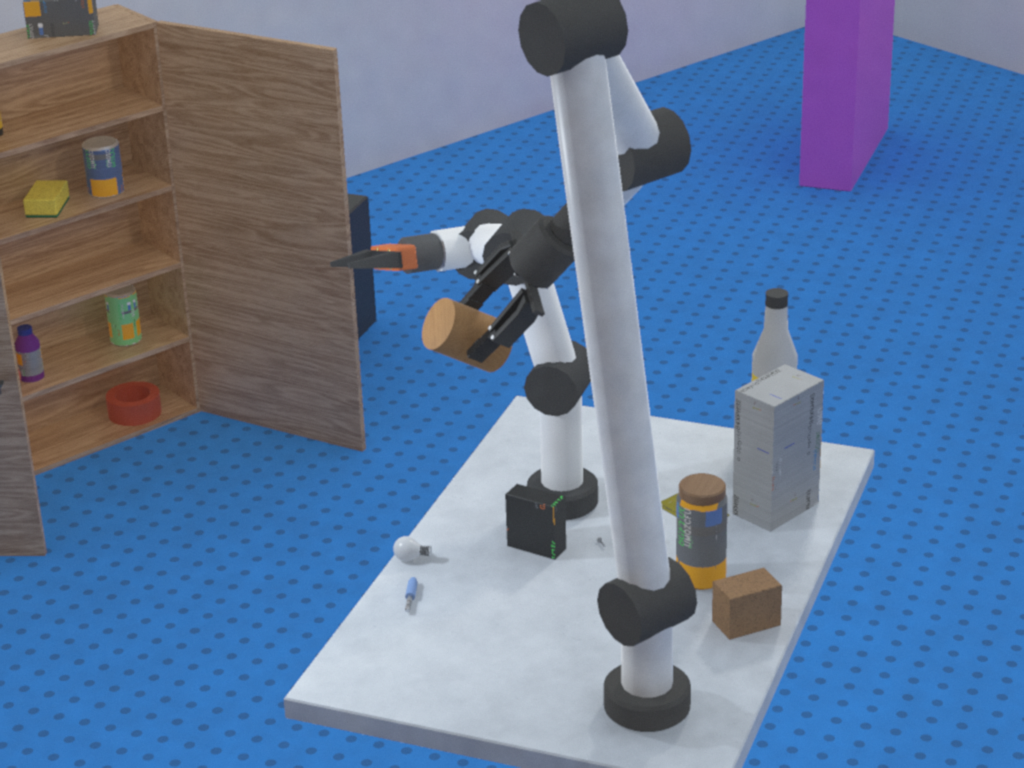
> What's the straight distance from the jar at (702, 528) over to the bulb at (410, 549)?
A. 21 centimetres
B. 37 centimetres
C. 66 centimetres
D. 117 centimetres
B. 37 centimetres
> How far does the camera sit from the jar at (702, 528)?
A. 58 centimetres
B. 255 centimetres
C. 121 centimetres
B. 255 centimetres
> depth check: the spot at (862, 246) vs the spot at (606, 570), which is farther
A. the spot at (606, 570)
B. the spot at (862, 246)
B. the spot at (862, 246)
